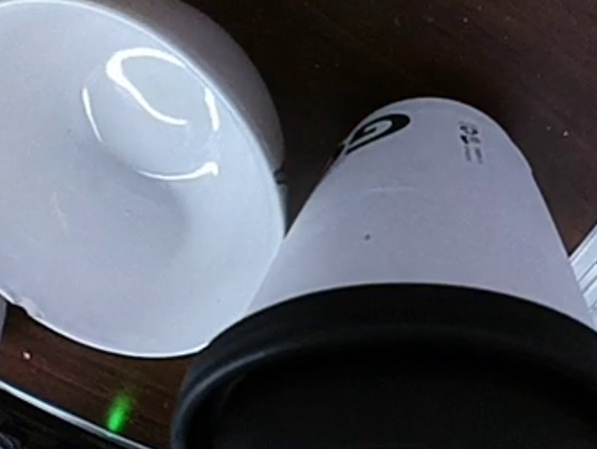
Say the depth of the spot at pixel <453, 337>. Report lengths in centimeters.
7.8 centimeters
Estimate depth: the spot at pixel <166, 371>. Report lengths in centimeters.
30.3 centimeters
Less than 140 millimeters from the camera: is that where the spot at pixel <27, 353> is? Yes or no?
No
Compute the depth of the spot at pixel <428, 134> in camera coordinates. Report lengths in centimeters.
15.1 centimeters
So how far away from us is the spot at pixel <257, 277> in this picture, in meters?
0.161 meters
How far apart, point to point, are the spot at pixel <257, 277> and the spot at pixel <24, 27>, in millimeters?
90 millimeters
